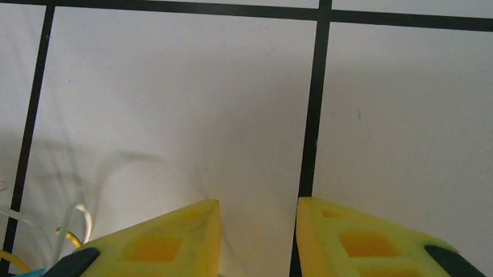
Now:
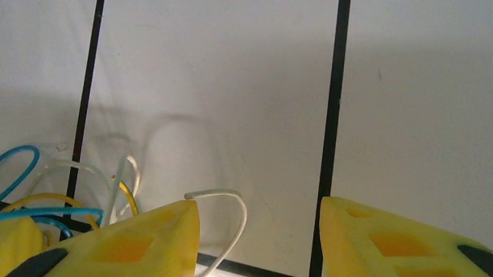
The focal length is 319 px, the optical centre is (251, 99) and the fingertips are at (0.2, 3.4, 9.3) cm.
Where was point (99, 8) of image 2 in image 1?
[47, 28]
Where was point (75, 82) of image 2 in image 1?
[17, 112]
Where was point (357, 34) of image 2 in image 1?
[335, 65]
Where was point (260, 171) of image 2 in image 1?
[230, 218]
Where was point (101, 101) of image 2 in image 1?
[47, 134]
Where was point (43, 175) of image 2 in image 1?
out of view
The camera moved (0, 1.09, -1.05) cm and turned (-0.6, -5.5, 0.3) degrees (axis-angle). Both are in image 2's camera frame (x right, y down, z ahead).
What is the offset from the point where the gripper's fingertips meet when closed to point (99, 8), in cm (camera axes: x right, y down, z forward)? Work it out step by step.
In image 1: (47, 28)
Lens distortion: small
With the camera's turn undone = (47, 28) rotated by (0.6, 5.5, -0.3) degrees = (87, 29)
Shift in y = 29 - 8 = 21 px
Pixels from centre = 29 - 99 = -70 px
Depth = (focal length * move down - pixels from centre * move ahead) / shift = (319 * 1.09 - (-70) * (-1.05)) / 21 = (347.71 - 73.5) / 21 = 274.21 / 21 = 13.1 cm
Right of the camera = (x - centre x) * depth / focal length = (99 - 251) * 13.1 / 319 = -6.2 cm
Down from the camera = (y - centre y) * depth / focal length = (8 - 99) * 13.1 / 319 = -3.7 cm
Offset = (right, down, depth) - fingertips = (-6.2, -3.7, 13.1) - (0.2, 3.4, 9.3) = (-6.4, -7.1, 3.8) cm
Between the fingers? no
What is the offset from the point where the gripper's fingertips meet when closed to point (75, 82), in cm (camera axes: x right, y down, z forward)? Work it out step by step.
In image 1: (17, 112)
Lens distortion: small
With the camera's turn undone = (17, 112) rotated by (0.6, 5.5, -0.3) degrees = (61, 109)
Shift in y = 109 - 82 = 27 px
Pixels from centre = 109 - 99 = 10 px
Depth = (focal length * move down - pixels from centre * move ahead) / shift = (319 * 1.09 - 10 * (-1.05)) / 27 = (347.71 - (-10.5)) / 27 = 358.21 / 27 = 13.3 cm
Right of the camera = (x - centre x) * depth / focal length = (75 - 251) * 13.3 / 319 = -7.3 cm
Down from the camera = (y - centre y) * depth / focal length = (82 - 99) * 13.3 / 319 = -0.7 cm
Offset = (right, down, depth) - fingertips = (-7.3, -0.7, 13.3) - (0.2, 3.4, 9.3) = (-7.5, -4.1, 4.0) cm
Between the fingers? no
